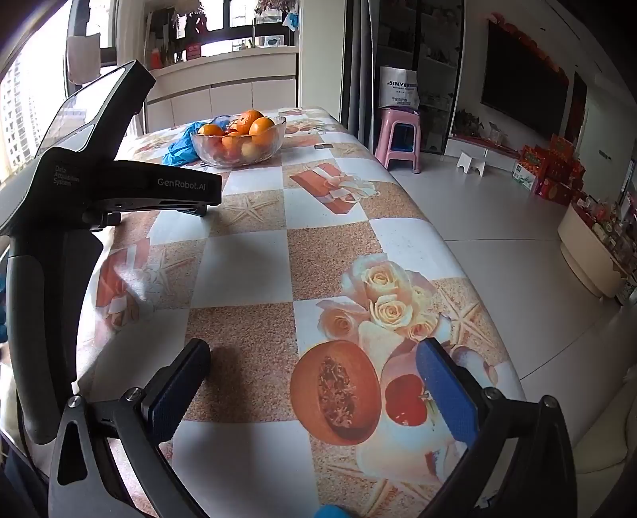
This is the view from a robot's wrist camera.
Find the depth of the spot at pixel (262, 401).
The depth of the spot at pixel (262, 401) is 3.8 inches.
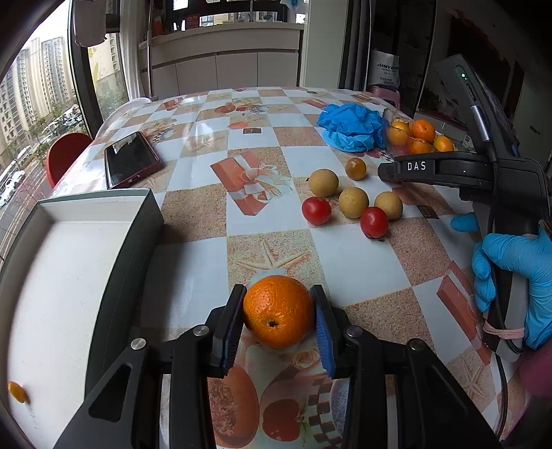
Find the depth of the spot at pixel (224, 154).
The depth of the spot at pixel (224, 154) is 9.1 inches.
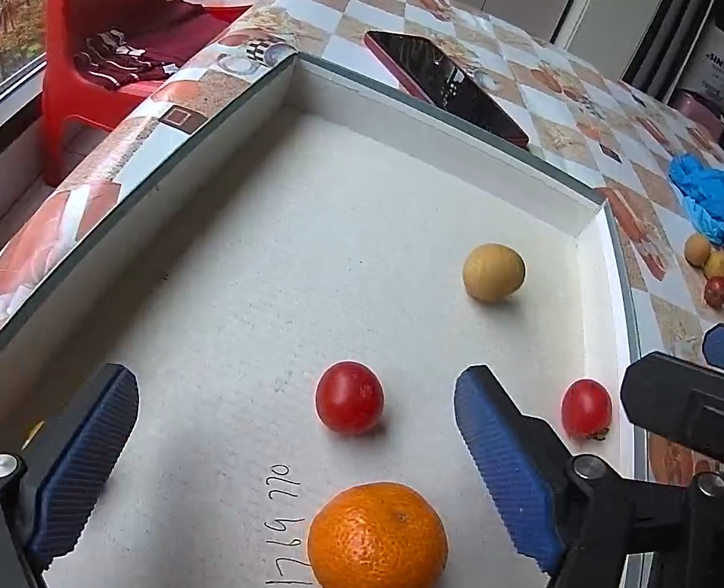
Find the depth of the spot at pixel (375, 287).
The depth of the spot at pixel (375, 287) is 7.8 inches.
